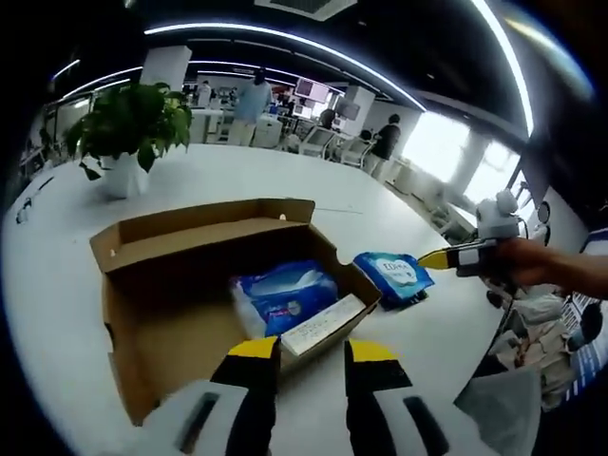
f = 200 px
(1) In this picture, how far from the camera is the surface at x=453, y=193?
Solution: The z-distance from the camera to the surface at x=453, y=193 is 329 centimeters.
(2) Order the surface at x=370, y=319 and the surface at x=397, y=177 by distance to the camera: which is closest?
Solution: In the depth comparison of the surface at x=370, y=319 and the surface at x=397, y=177, the closer one is the surface at x=370, y=319.
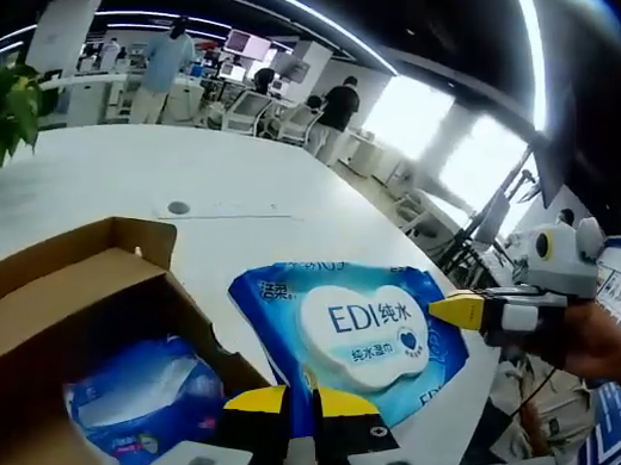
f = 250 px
(3) In this picture, how far from the camera is the surface at x=461, y=134?
Solution: The z-distance from the camera to the surface at x=461, y=134 is 338 centimeters.
(4) Order the surface at x=238, y=74 and the surface at x=263, y=286 by distance to the camera: which is closest?
Solution: In the depth comparison of the surface at x=238, y=74 and the surface at x=263, y=286, the closer one is the surface at x=263, y=286.
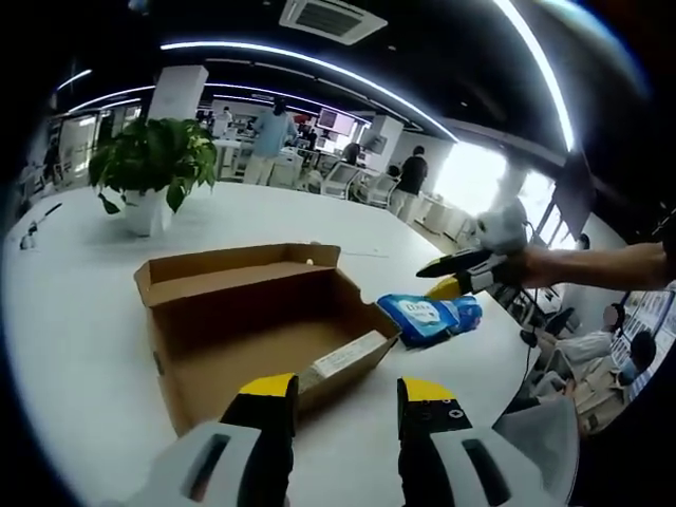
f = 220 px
(5) In this picture, how far from the camera is the surface at x=423, y=134?
Solution: The z-distance from the camera to the surface at x=423, y=134 is 453 centimeters.
(6) Order the surface at x=179, y=196 and the surface at x=454, y=317 by distance to the camera: which is closest?
Solution: In the depth comparison of the surface at x=179, y=196 and the surface at x=454, y=317, the closer one is the surface at x=179, y=196.
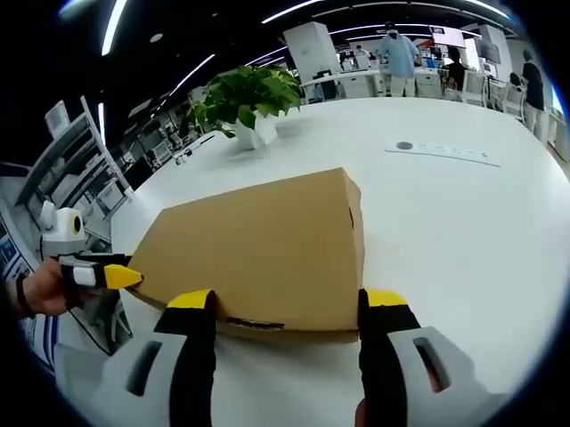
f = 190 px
(7) In this picture, how far from the camera is the surface at x=174, y=121?
Solution: The z-distance from the camera to the surface at x=174, y=121 is 483 centimeters.
(8) Order the surface at x=321, y=87 and the surface at x=416, y=122 by distance to the camera: which is closest?
Solution: In the depth comparison of the surface at x=321, y=87 and the surface at x=416, y=122, the closer one is the surface at x=416, y=122.
